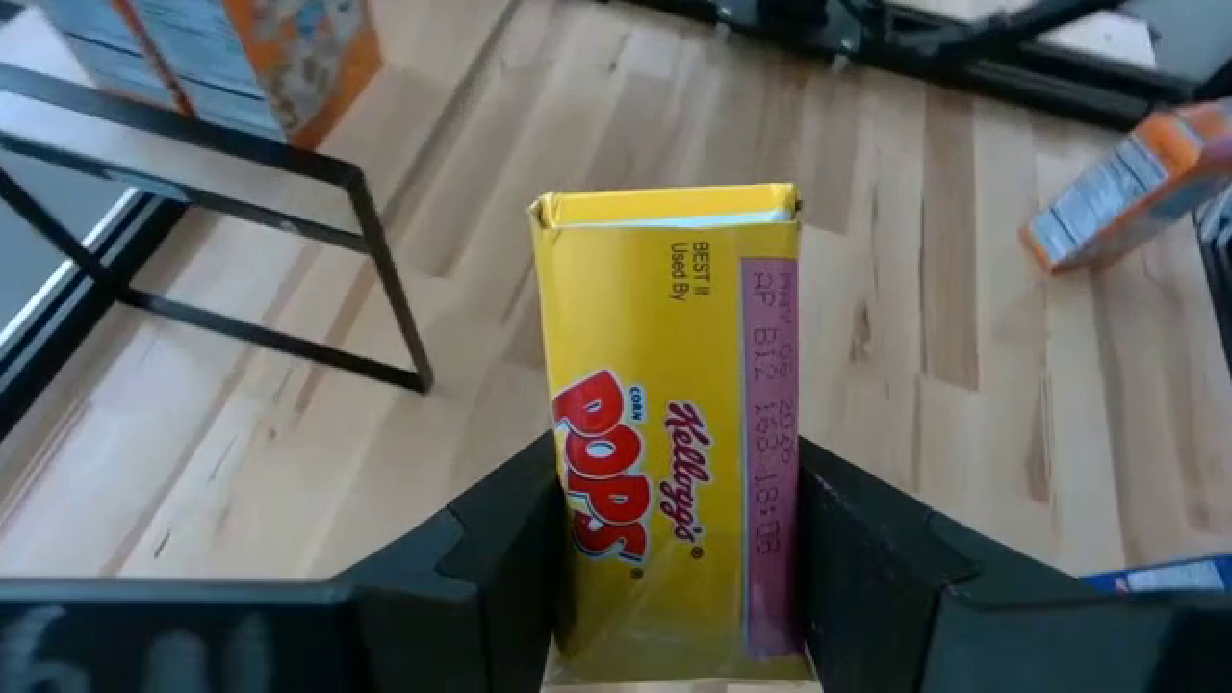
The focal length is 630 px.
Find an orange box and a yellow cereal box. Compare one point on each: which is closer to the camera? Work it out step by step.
Orange box: at (1165, 172), depth ≈ 37.6 cm
Yellow cereal box: at (665, 262), depth ≈ 7.9 cm
Compare the depths: 7.9 < 37.6
Closer: yellow cereal box
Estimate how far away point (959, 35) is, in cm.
52.4
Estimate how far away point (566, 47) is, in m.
0.53
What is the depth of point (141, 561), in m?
0.31
